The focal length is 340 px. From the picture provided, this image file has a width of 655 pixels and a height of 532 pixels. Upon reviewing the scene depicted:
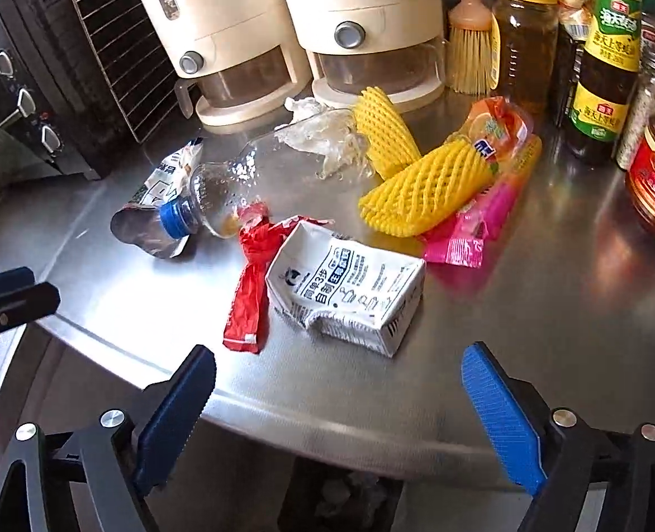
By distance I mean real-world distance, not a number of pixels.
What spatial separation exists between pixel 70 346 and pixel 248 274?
0.620 feet

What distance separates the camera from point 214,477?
69.3 centimetres

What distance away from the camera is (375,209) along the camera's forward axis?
0.210 metres

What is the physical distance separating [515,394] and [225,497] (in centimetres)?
94.8

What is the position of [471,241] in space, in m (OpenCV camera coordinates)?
(0.081, -0.013, 0.181)

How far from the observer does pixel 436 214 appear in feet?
0.649

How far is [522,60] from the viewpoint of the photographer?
233mm

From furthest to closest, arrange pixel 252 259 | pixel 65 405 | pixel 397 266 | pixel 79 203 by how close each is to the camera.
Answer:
pixel 65 405, pixel 79 203, pixel 252 259, pixel 397 266

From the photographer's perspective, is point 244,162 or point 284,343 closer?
point 284,343

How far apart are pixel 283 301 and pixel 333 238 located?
4.9 cm

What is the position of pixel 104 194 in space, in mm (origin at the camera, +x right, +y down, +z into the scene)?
(-281, -87, 361)

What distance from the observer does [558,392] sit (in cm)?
14.8

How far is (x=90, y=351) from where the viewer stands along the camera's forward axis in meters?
0.228

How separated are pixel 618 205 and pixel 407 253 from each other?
191 millimetres

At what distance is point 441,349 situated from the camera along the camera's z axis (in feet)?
0.591

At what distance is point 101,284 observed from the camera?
269 millimetres

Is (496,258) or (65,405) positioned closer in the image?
(496,258)
